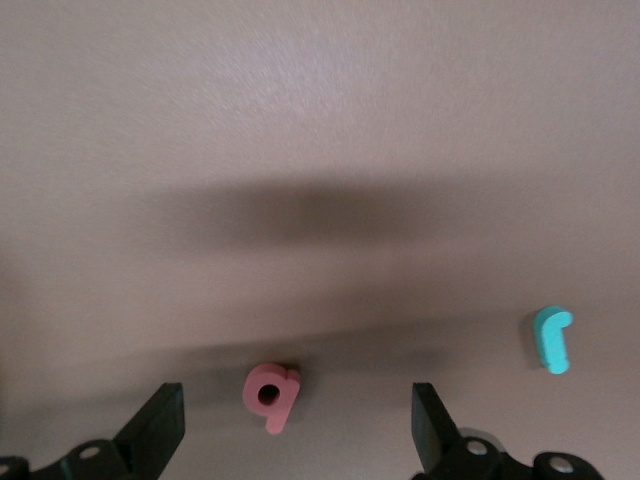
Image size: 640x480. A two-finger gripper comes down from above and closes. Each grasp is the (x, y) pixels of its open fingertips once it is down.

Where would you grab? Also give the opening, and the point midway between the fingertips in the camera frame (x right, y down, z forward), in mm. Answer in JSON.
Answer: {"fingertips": [[512, 342], [583, 334]], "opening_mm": 36, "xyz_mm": [110, 46, 188]}

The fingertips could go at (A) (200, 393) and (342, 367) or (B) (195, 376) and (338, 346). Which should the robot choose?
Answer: A

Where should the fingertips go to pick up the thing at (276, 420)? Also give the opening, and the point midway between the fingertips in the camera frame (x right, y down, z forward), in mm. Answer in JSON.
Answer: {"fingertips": [[220, 380], [312, 409]], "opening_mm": 48, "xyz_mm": [-28, 74, 190]}

